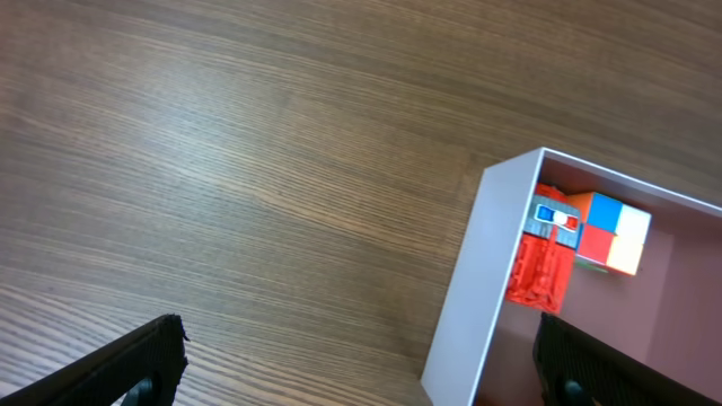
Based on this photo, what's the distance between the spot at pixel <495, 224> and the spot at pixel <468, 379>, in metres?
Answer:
0.103 m.
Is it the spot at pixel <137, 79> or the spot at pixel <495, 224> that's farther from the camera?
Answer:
The spot at pixel <137, 79>.
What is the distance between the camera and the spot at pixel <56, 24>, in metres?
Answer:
0.303 m.
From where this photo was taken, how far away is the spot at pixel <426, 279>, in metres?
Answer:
0.310 m.
